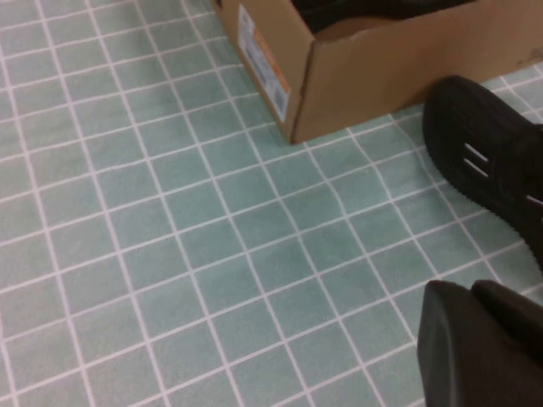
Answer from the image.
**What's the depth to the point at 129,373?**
Around 0.366 m.

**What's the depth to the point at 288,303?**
Around 0.398 m.

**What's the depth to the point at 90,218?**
Around 0.420 m.

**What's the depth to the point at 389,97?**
Around 0.465 m.

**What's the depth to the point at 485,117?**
Around 0.440 m.

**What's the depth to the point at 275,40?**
Around 0.415 m.

